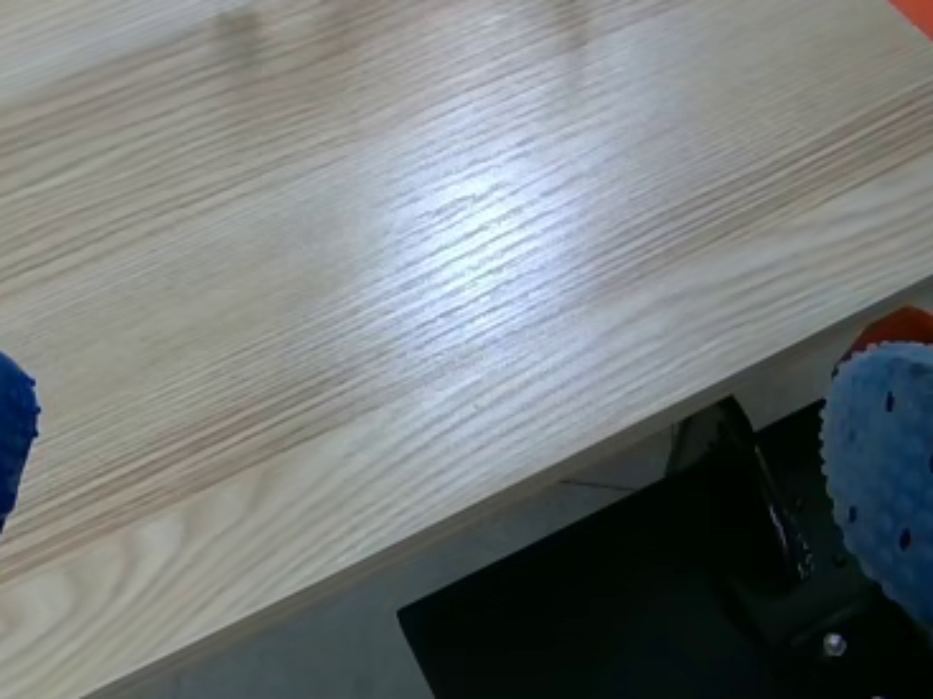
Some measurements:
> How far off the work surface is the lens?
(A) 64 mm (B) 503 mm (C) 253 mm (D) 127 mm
(C) 253 mm
